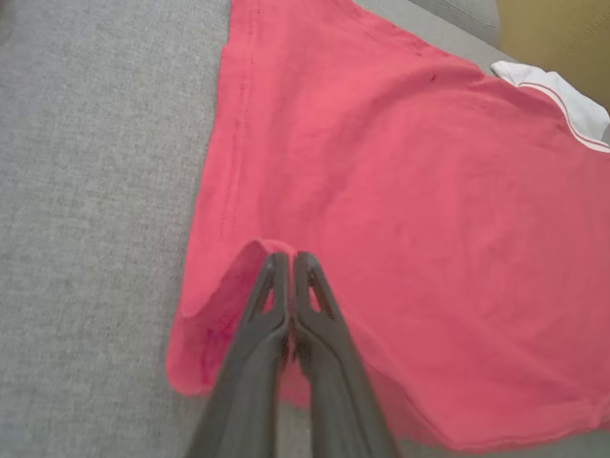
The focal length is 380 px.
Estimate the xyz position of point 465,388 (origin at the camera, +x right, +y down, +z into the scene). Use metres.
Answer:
(0.082, 0.082, 0.193)

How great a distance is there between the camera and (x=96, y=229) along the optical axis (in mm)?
141

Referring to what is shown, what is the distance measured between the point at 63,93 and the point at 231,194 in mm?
84

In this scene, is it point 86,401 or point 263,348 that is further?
point 86,401

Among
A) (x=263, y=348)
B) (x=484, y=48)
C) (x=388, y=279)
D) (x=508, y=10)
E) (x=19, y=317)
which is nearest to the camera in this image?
(x=263, y=348)

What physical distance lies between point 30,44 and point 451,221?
0.772ft

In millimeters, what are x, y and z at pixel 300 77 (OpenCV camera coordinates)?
(-3, -86, 213)

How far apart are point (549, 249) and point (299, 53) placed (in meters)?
0.22

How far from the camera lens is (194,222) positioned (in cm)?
15.1

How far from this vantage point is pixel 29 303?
4.83 inches

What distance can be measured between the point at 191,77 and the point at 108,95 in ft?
0.14

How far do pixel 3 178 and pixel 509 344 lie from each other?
0.25 meters

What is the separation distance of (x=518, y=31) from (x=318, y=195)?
667 millimetres

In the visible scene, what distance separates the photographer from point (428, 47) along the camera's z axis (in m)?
0.31

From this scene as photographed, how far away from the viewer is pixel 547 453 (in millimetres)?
214

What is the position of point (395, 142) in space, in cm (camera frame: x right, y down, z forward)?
(5.6, -5.4, 23.5)

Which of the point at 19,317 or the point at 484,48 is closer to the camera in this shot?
the point at 19,317

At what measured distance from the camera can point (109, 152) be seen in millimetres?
154

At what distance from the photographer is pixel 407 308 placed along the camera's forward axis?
193mm

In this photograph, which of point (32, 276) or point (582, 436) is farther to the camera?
point (582, 436)

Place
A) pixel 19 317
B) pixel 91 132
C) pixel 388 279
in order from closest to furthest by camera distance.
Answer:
pixel 19 317
pixel 91 132
pixel 388 279

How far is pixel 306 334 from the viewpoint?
0.08 meters

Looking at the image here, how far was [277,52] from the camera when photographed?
0.20 meters
